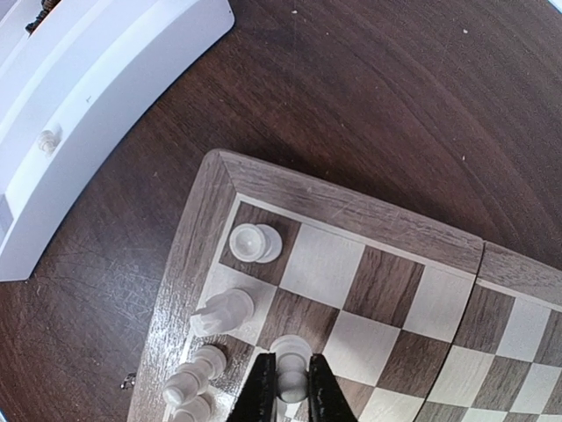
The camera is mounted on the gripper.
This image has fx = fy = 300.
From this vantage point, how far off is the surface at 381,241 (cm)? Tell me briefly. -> 12.6cm, roughly.
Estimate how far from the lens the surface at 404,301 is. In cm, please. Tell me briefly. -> Maybe 12.2cm.
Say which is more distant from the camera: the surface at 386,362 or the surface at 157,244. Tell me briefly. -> Looks like the surface at 157,244.
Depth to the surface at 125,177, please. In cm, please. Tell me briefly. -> Looks like 17.4cm.
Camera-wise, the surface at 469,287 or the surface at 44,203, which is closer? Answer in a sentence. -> The surface at 469,287 is nearer.
